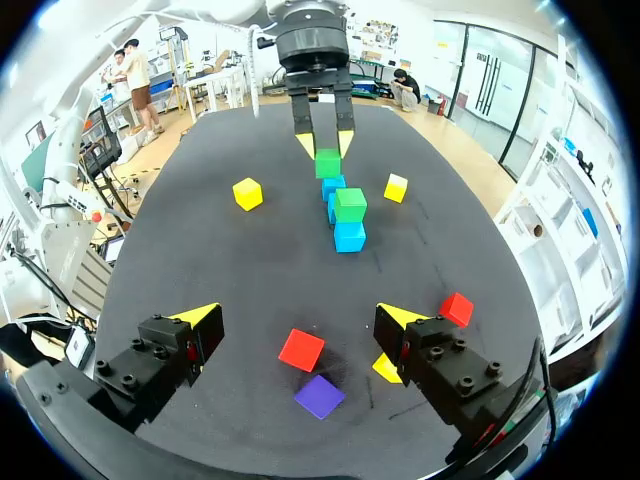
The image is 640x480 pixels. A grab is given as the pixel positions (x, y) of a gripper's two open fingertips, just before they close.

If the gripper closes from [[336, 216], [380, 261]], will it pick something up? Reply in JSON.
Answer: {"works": false, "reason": "finger_hits_object"}

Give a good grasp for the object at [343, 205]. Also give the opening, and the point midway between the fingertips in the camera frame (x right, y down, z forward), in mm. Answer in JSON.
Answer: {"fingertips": [[326, 223], [369, 221]], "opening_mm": 53, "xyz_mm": [50, -13, 247]}

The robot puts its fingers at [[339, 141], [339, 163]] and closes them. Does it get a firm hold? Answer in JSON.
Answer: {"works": false, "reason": "finger_hits_object"}

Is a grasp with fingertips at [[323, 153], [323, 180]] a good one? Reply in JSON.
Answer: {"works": true}

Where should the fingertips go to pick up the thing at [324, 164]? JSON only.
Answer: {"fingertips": [[291, 164], [353, 164]]}

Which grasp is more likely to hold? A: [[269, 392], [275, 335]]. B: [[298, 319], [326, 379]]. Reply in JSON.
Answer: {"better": "B", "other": "slips"}

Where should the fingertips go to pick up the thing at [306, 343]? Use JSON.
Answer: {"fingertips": [[276, 341], [327, 363]]}

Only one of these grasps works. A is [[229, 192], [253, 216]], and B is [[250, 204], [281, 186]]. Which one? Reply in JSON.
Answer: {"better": "A", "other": "finger_hits_object"}

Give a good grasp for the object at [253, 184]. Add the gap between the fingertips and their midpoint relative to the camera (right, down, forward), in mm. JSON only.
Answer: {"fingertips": [[230, 191], [271, 204]], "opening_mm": 77, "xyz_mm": [-84, -52, 303]}

